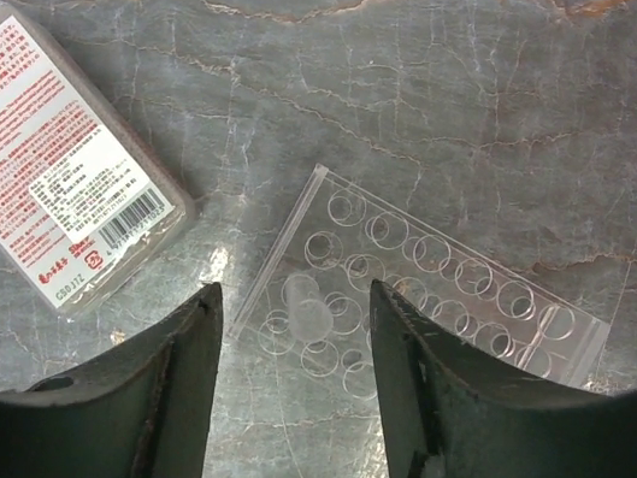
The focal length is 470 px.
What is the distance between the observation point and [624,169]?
0.222m

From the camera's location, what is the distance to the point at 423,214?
21.7 centimetres

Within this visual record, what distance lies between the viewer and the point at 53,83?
17.8 cm

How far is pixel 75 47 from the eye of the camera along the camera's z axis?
0.205m

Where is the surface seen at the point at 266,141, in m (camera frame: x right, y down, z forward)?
(-0.023, -0.044, 0.212)

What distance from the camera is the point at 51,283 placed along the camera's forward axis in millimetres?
181

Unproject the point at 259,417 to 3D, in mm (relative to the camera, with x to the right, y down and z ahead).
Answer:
(-27, 82, 216)

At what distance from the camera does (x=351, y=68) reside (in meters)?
0.213

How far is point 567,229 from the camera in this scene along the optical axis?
0.727 feet

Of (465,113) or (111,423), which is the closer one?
(111,423)

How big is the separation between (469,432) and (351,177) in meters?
0.158

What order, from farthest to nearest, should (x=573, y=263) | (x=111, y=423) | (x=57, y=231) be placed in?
(x=573, y=263)
(x=57, y=231)
(x=111, y=423)

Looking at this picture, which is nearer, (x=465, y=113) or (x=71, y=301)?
(x=71, y=301)

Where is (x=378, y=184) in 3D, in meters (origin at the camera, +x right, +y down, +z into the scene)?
(0.027, -0.025, 0.215)

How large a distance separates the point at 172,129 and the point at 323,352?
0.122 m

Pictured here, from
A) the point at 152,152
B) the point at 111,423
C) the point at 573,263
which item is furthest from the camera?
the point at 573,263

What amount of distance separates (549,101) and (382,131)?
7.9 centimetres

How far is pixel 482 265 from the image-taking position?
0.219 metres

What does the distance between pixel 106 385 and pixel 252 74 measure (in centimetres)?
16.9

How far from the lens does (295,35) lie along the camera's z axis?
0.211m

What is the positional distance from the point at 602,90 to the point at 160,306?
0.226m

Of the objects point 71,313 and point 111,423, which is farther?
point 71,313

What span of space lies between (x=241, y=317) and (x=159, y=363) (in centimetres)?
12.8
